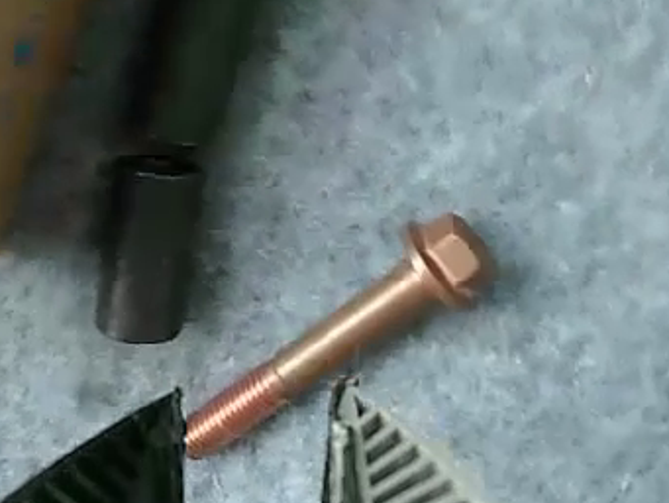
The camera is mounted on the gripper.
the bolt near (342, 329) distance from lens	0.17 meters.
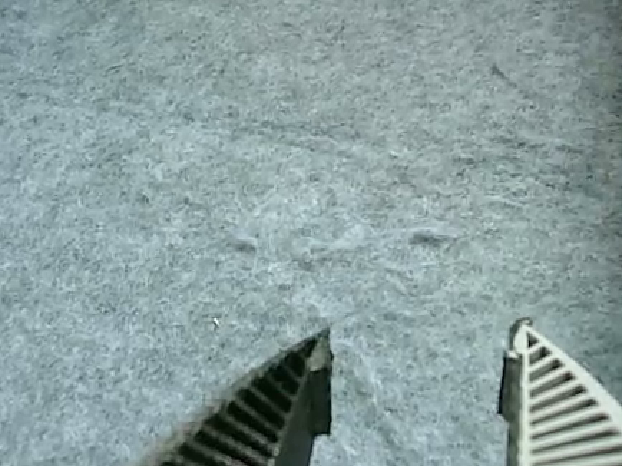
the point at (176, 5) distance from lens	0.28 meters.
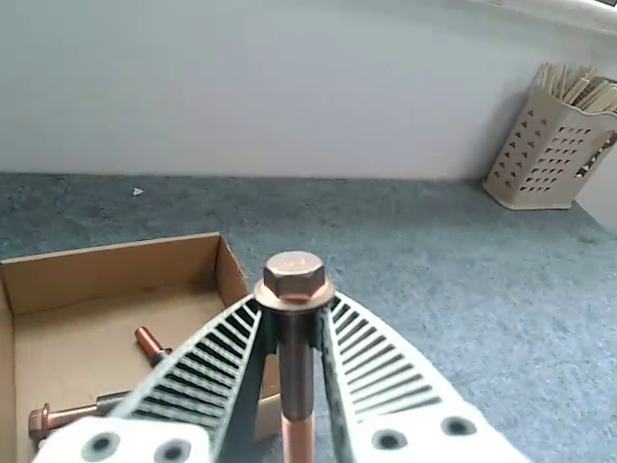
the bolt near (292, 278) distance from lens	0.12 meters.
